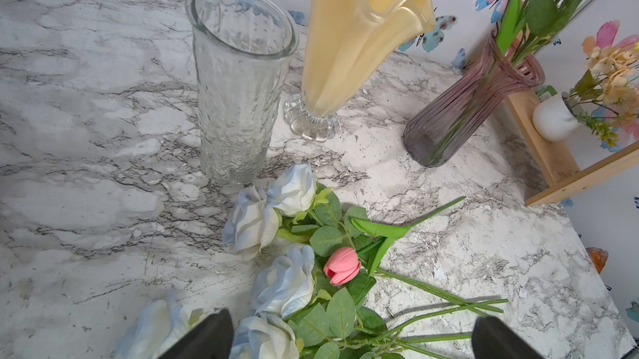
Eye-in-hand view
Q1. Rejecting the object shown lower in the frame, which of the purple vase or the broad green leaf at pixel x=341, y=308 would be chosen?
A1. the purple vase

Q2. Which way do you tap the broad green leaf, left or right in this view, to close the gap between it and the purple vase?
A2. right

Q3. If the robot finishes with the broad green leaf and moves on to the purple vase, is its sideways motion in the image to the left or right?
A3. right

